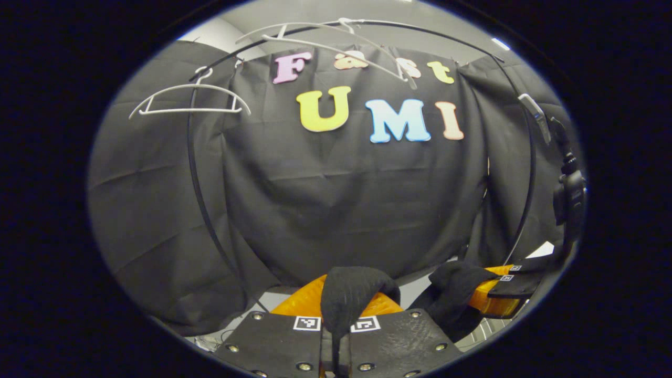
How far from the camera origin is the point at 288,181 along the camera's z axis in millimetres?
563

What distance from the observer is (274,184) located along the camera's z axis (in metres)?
0.564

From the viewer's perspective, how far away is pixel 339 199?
1.871 ft

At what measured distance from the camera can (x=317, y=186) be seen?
1.850 feet

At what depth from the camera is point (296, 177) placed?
563 millimetres

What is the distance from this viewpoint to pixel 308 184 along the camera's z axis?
1.847 feet
